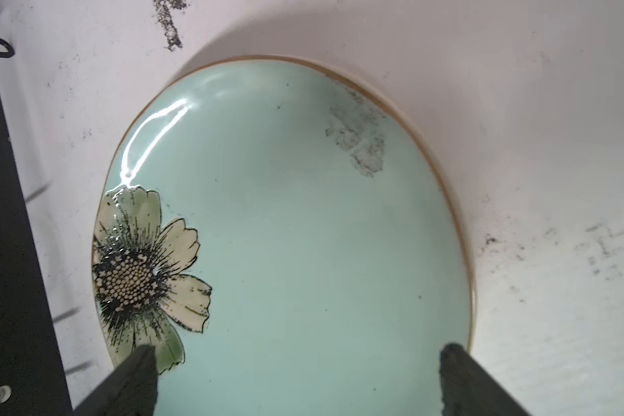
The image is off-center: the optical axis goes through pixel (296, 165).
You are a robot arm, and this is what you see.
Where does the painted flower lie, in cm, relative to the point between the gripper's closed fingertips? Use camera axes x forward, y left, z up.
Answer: (10.6, 8.8, -2.0)
